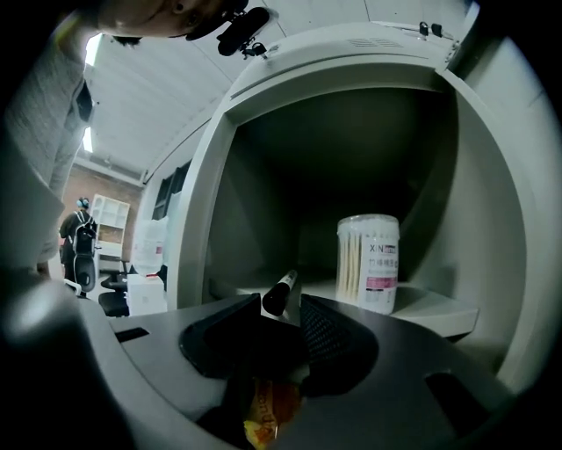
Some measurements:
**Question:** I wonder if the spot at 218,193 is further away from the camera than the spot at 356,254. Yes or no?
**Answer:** yes

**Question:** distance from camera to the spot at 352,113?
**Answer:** Maybe 5.2 inches.

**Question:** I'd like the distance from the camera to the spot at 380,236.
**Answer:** It's 3.4 inches away.

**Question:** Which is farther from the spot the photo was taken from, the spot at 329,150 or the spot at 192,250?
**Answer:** The spot at 329,150 is the more distant one.

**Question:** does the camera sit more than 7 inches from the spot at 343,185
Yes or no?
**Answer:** yes

